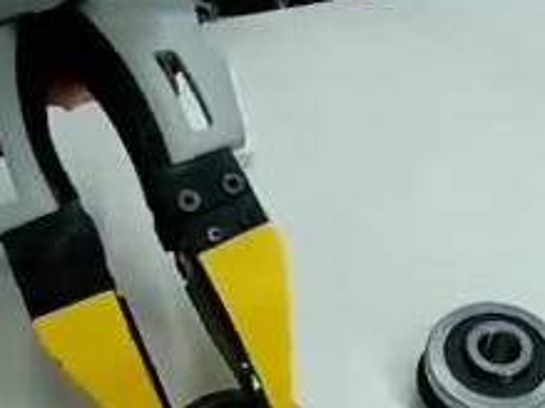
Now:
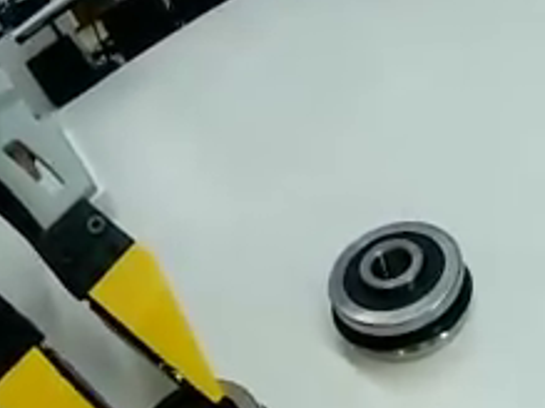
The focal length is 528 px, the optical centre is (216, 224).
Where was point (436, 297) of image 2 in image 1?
[527, 402]
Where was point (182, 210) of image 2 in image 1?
[272, 192]
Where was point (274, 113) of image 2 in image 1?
[391, 131]
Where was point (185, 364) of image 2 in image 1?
[268, 373]
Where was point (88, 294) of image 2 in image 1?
[194, 254]
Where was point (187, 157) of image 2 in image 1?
[288, 140]
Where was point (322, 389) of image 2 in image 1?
out of view
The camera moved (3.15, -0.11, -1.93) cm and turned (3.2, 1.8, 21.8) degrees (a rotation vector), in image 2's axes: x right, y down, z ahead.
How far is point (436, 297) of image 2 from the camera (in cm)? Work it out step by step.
Same point in image 1: (527, 402)
Lens distortion: too large to triangulate
Depth by eye ≈ 13.4 cm
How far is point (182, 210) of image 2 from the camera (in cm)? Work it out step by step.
Same point in image 1: (272, 192)
Lens distortion: small
Without the rotation = (272, 192) rotated by (-3.2, -1.8, -21.8) degrees = (245, 206)
Shift in x = 245 - 182 = 63 px
Pixels from centre = 245 - 216 = 29 px
Depth = (focal length · move right - pixels from centre · move ahead) / shift = (528 · 3.15 - 29 · (-1.93)) / 63 = (1663.2 - (-55.97)) / 63 = 1719.17 / 63 = 27.3 cm
